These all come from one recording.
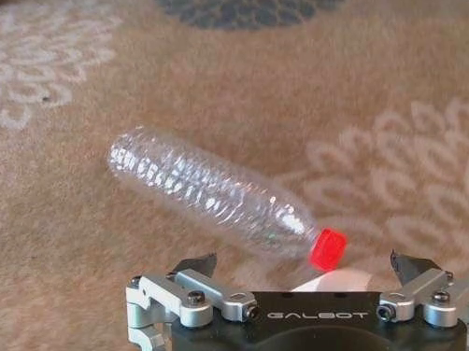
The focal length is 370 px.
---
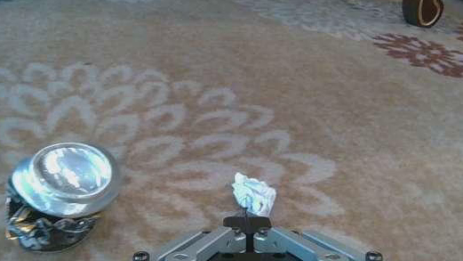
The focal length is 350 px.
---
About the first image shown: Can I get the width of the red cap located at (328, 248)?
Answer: about 25 mm
